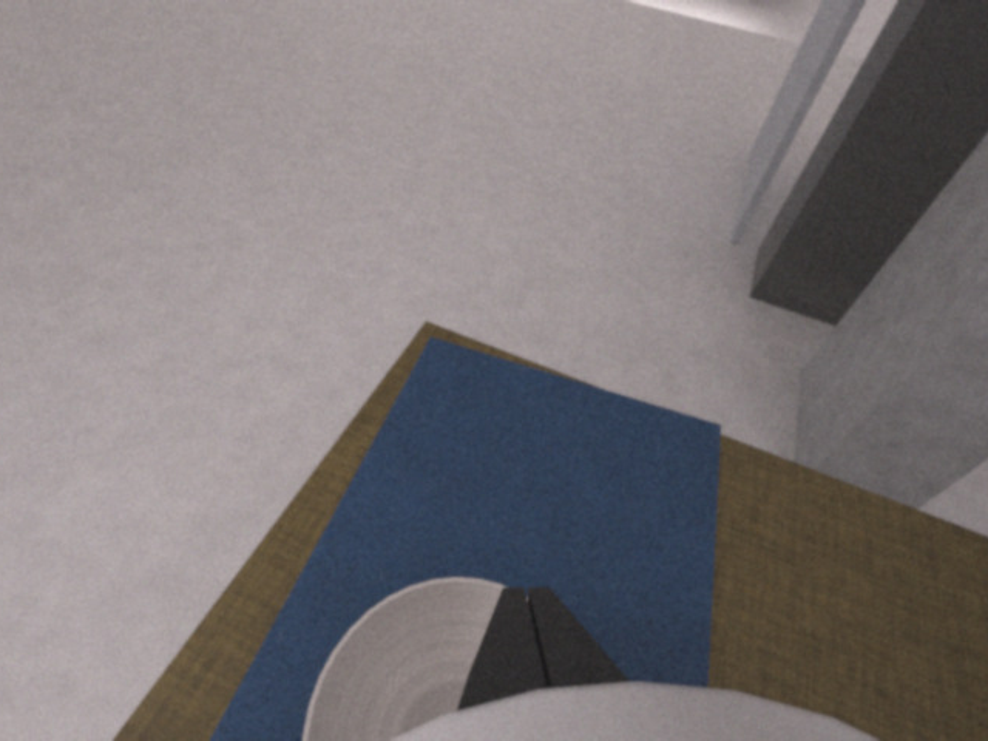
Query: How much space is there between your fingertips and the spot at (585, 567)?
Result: 375 millimeters
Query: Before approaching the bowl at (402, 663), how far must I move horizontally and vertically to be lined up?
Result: 73 millimeters left; 140 millimeters down
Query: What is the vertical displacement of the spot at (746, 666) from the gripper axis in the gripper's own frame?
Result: 160 millimeters down
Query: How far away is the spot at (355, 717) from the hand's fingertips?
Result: 315 millimeters
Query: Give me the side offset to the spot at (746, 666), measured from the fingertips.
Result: 197 millimeters right
